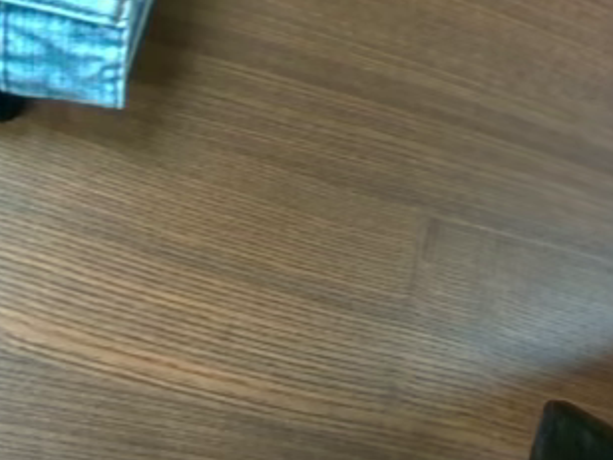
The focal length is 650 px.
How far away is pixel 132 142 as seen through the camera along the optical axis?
0.25 m

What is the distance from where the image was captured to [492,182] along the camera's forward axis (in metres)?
0.32

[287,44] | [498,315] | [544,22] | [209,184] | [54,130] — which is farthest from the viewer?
[544,22]

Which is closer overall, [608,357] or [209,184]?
[209,184]

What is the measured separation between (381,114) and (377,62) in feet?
0.08

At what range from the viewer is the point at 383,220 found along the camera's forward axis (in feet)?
0.95

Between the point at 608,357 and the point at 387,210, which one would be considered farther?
the point at 608,357

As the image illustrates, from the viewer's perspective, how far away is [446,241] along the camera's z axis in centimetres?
30.1

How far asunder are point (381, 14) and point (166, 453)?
214mm

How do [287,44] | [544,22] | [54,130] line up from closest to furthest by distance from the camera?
1. [54,130]
2. [287,44]
3. [544,22]

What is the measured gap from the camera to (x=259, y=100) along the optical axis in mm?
276

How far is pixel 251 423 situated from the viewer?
0.843 ft

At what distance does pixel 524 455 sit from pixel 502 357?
43mm

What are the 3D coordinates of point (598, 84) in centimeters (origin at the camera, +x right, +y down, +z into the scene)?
(14.8, -7.5, 34.7)

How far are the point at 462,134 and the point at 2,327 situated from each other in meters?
0.22

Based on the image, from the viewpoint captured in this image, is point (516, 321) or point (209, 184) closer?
point (209, 184)

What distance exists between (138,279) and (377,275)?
0.337ft

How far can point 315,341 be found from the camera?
271mm

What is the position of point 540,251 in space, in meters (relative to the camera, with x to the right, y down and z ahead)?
(0.109, 0.010, 0.319)

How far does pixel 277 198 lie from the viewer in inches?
10.77

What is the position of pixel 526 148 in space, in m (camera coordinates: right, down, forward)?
(0.105, -0.040, 0.325)

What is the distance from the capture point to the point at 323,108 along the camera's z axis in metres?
0.29

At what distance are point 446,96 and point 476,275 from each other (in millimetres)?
84
